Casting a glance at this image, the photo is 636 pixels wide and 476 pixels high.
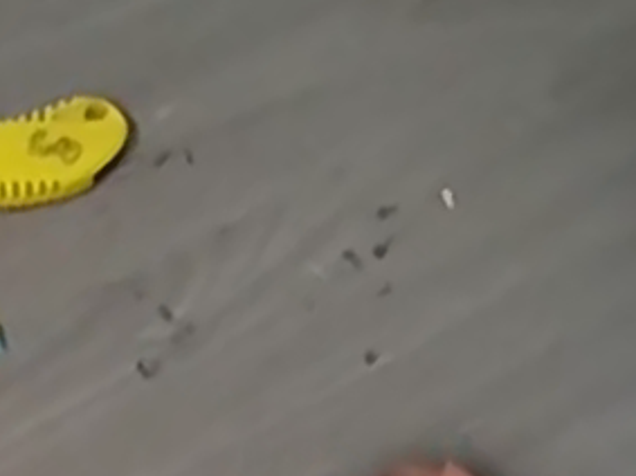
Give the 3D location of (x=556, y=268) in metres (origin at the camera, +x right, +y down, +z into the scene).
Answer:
(0.088, 0.011, 0.522)

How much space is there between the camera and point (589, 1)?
22.56 inches

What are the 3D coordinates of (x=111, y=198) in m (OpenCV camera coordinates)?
(-0.076, -0.014, 0.517)

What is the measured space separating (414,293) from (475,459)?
0.209 ft

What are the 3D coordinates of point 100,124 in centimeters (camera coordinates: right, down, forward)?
(-8.0, -4.2, 51.6)

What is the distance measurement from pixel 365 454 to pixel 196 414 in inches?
2.30

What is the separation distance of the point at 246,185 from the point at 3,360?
0.362 feet

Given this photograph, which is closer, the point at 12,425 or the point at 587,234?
the point at 12,425

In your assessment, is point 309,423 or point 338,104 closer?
point 309,423

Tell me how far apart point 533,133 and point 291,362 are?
0.448 feet

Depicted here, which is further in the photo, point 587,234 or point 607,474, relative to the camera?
point 587,234

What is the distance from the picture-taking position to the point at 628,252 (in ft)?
1.737

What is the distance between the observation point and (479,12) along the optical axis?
1.878ft

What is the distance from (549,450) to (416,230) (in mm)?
93

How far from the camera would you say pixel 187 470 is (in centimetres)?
46.8

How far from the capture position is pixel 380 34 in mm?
561

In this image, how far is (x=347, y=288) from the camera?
50.6 cm

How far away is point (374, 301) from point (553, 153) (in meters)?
0.097

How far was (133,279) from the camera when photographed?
501 millimetres

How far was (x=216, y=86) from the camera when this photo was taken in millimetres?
542

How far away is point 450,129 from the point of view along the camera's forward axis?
0.541 metres
